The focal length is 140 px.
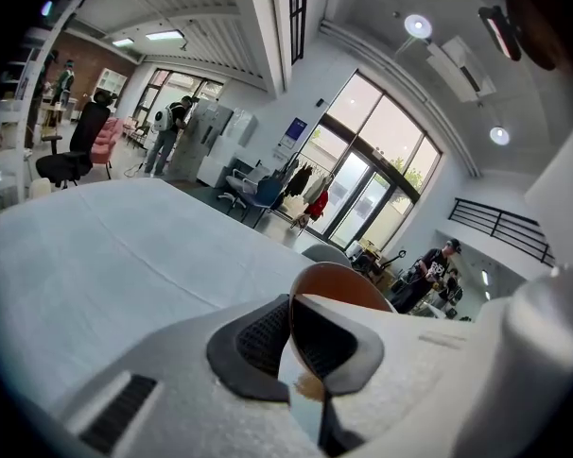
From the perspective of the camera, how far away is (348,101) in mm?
2659

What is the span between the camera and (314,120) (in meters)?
2.659

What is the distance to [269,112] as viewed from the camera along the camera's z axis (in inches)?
102.15

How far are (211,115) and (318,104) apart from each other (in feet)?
7.575

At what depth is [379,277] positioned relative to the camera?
2.764 meters

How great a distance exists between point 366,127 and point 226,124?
3.343 m

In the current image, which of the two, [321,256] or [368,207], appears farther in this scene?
[368,207]

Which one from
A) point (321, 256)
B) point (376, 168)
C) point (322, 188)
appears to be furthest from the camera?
point (376, 168)

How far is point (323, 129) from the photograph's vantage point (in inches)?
114.93

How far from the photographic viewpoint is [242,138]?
100.46 inches

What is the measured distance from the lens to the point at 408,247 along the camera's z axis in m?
3.423

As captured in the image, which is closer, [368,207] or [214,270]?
[214,270]

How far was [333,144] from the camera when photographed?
303.6cm

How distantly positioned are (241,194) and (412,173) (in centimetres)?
467.7

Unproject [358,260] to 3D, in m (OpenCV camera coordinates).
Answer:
(1.793, 0.786, 3.275)

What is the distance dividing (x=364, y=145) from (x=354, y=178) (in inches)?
35.50

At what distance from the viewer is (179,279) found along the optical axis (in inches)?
7.85

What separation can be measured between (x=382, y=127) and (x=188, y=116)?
485.1cm

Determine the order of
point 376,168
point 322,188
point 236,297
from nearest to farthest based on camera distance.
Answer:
point 236,297
point 322,188
point 376,168

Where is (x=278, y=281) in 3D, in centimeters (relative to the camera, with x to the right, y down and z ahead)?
(-2.0, 12.9, 33.5)

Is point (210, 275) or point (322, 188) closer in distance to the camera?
point (210, 275)

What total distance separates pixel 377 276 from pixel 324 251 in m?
3.082

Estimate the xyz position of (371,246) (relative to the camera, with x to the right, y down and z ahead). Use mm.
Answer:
(2133, 465, 3268)
